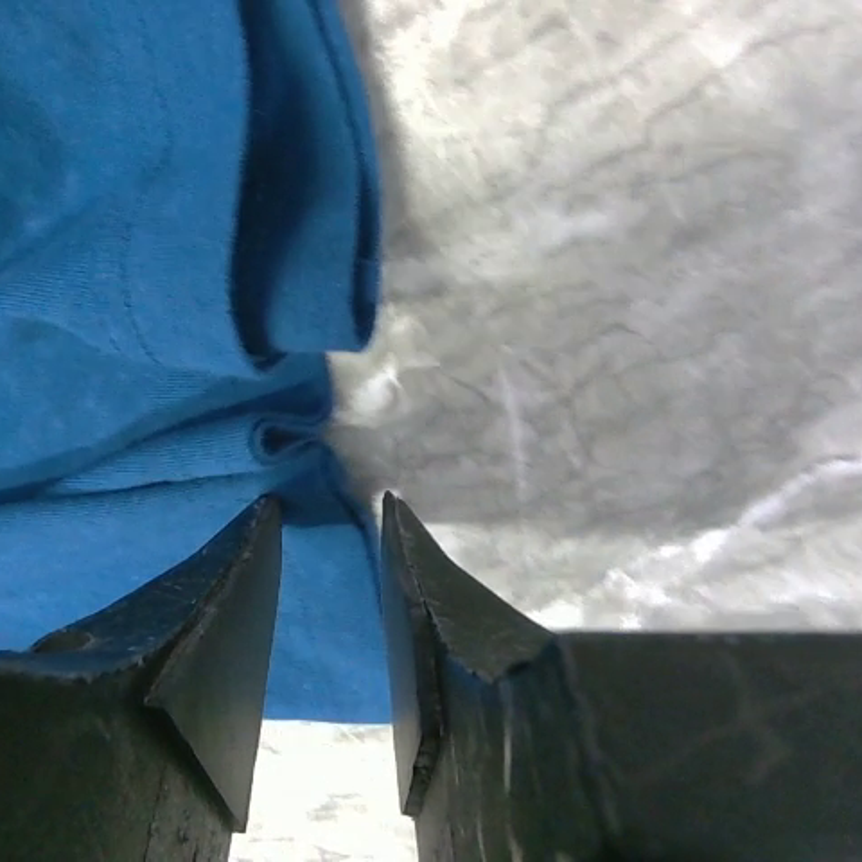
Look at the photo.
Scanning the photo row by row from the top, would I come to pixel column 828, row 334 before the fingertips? Yes
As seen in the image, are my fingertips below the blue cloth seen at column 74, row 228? Yes
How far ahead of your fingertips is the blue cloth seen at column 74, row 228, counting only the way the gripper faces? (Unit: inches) About 1.3 inches
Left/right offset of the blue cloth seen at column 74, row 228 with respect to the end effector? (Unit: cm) 4.8 centimeters to the left
